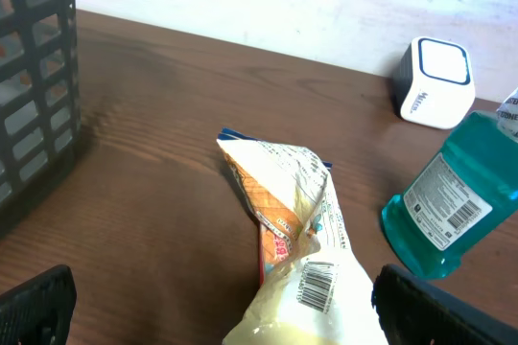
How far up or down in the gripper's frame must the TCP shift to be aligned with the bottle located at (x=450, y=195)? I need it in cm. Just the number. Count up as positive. -4.7
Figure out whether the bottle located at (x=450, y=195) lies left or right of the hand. right
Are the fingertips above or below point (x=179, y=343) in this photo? above
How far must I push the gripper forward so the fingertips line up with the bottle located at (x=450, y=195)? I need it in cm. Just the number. 13.4
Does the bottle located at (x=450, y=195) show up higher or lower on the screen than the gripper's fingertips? higher
